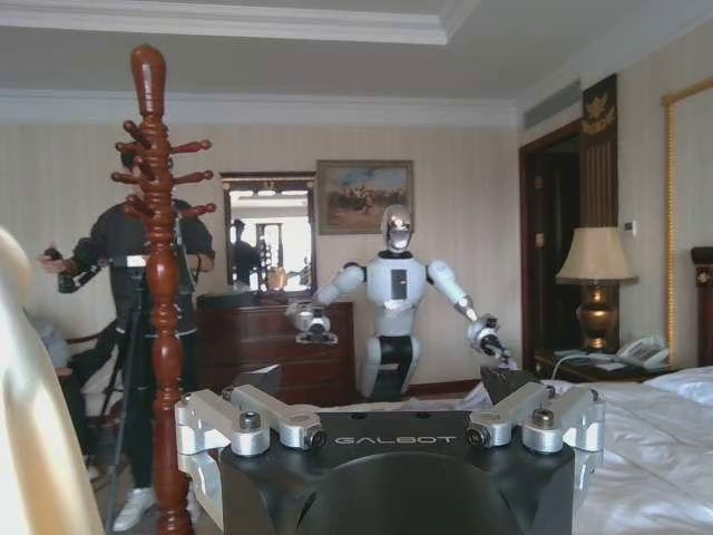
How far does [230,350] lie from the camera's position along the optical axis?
3053 millimetres

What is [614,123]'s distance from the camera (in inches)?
104.87

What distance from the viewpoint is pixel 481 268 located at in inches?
150.30

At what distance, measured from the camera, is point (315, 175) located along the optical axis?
3.530 meters

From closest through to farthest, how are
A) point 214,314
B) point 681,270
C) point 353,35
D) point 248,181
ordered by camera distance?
point 681,270 → point 353,35 → point 214,314 → point 248,181

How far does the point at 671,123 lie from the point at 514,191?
5.174 ft

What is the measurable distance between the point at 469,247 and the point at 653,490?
2871mm

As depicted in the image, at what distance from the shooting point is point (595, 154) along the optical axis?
9.291 feet

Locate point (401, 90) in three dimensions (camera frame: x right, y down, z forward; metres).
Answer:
(0.340, -1.445, 3.459)

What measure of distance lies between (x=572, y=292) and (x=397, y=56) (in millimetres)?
2393

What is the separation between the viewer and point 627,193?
2.601 m

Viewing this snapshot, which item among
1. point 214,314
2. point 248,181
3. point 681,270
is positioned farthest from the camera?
point 248,181

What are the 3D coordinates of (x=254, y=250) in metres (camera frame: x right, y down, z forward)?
(-0.823, -0.186, 3.481)

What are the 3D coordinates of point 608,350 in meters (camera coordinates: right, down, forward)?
(1.471, 0.452, 2.565)

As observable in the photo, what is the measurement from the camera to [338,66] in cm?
298.0

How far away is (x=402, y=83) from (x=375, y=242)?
1.252m

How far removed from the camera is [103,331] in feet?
10.466

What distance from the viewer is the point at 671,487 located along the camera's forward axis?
1.057 meters

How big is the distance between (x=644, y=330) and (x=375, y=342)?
1596 millimetres

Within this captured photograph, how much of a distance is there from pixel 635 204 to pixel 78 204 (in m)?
3.819

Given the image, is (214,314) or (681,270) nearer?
(681,270)

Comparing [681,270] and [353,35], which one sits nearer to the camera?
[681,270]

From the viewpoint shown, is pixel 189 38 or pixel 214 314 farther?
pixel 214 314
